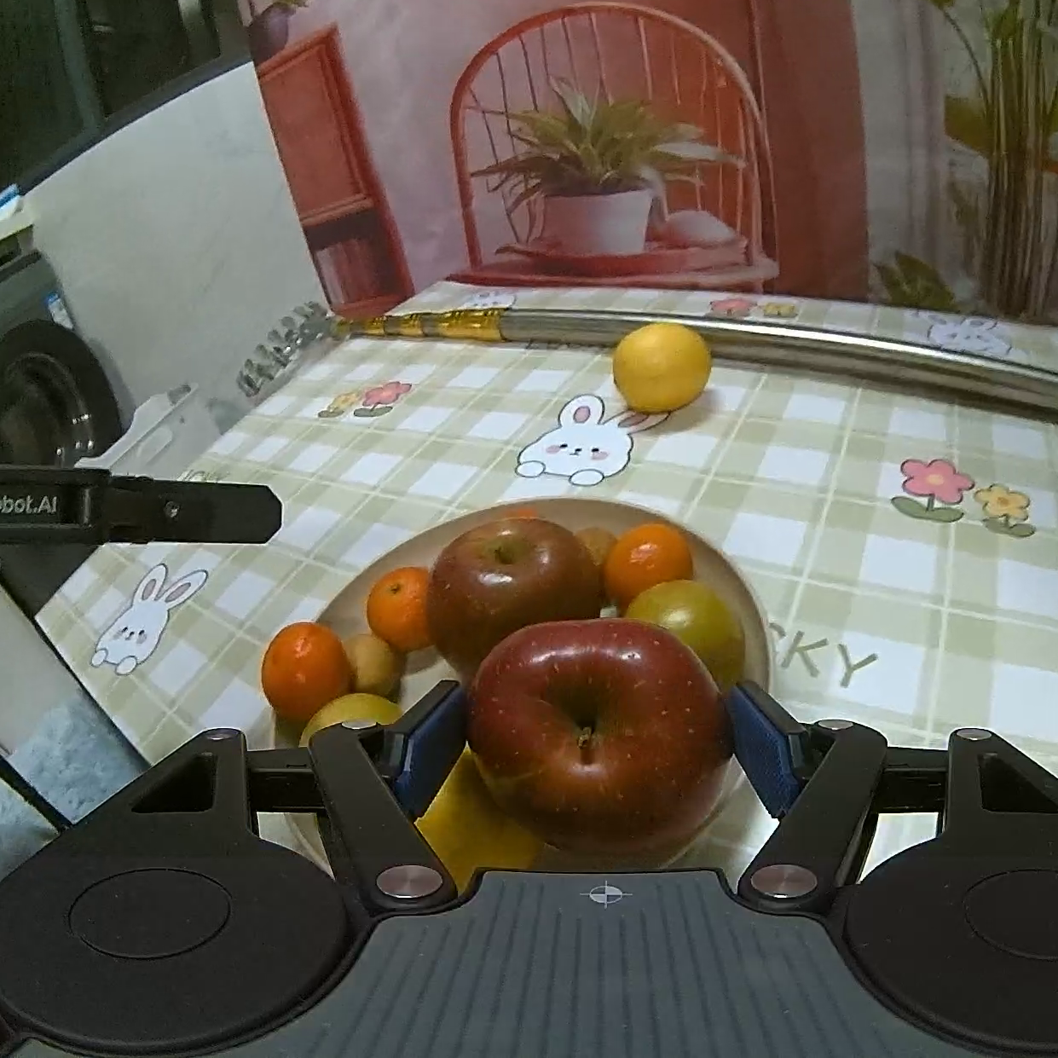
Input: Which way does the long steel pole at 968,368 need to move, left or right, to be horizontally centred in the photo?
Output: Left
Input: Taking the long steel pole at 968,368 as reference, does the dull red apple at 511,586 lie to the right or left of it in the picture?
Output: Left
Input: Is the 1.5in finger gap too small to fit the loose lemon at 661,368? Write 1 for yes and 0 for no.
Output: 1
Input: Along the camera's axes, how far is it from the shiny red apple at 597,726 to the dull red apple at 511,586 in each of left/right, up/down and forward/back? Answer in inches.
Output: 1.2in left, 0.9in up, 3.6in forward
